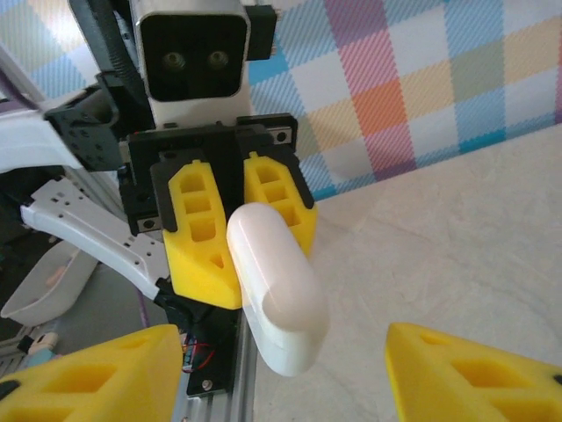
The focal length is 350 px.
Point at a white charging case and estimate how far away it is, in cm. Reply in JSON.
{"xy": [284, 298], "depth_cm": 10.7}
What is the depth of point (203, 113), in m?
0.178
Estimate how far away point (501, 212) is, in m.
0.503
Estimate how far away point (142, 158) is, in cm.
16.5
